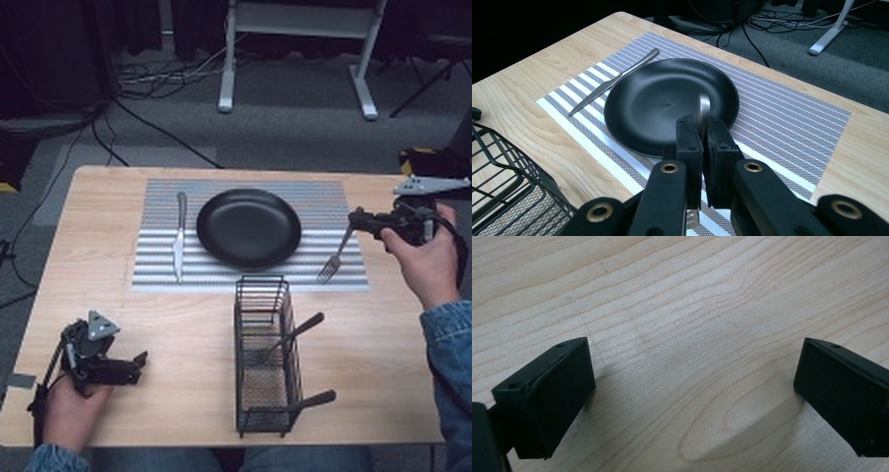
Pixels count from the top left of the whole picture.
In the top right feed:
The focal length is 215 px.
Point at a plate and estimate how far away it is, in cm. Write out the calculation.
Position in the image: (664, 100)
Edges: (608, 128), (729, 79)
Apparent span = √((729 - 608)² + (128 - 79)²) = 131 px
Physical span ≈ 20.8 cm
Depth = focal length · physical span / apparent span = 215 · 20.8 / 131 = 34.1 cm
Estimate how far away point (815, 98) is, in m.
0.35
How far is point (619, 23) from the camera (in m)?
0.56
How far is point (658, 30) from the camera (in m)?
0.53
